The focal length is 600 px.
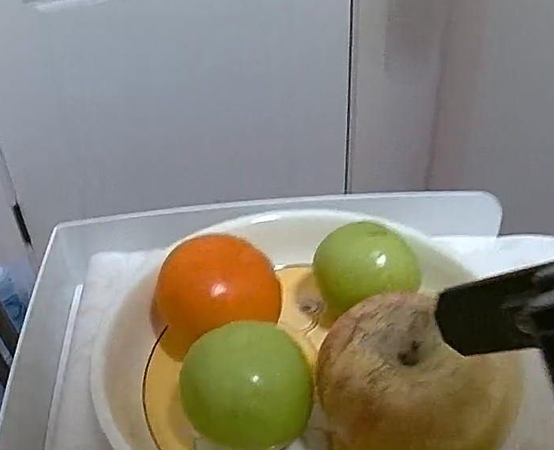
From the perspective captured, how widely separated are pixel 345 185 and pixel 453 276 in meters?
1.084

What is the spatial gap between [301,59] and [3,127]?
0.638 metres

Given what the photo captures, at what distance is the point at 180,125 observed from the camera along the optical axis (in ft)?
4.108

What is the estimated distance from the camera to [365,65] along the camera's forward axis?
121.2cm

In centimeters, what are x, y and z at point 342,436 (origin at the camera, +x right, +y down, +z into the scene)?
(2.4, 7.7, 21.0)

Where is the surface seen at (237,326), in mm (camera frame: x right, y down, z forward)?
(-16, 41, 237)

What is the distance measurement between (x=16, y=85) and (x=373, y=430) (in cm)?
116.5

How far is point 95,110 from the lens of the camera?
3.951 ft

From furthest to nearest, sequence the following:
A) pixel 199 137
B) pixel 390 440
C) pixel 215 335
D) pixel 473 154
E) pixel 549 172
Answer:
pixel 199 137
pixel 473 154
pixel 549 172
pixel 215 335
pixel 390 440

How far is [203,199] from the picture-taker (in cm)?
136.7

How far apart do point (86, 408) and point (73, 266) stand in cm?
10.1

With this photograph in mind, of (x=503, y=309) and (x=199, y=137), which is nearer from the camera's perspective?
(x=503, y=309)

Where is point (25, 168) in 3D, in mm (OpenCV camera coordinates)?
(-554, -147, 1252)

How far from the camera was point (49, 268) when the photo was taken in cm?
31.0

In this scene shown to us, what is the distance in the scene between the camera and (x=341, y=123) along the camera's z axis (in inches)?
50.67

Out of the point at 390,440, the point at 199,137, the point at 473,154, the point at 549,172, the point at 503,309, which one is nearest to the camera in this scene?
the point at 503,309

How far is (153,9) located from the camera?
3.605 ft

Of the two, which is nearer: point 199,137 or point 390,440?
point 390,440

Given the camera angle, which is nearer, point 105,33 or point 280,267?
point 280,267

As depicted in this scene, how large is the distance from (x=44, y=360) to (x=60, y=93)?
3.342 ft

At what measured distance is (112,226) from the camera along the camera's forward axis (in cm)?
34.3

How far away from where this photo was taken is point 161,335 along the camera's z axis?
0.964 ft

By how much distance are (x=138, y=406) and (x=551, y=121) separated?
74.6cm
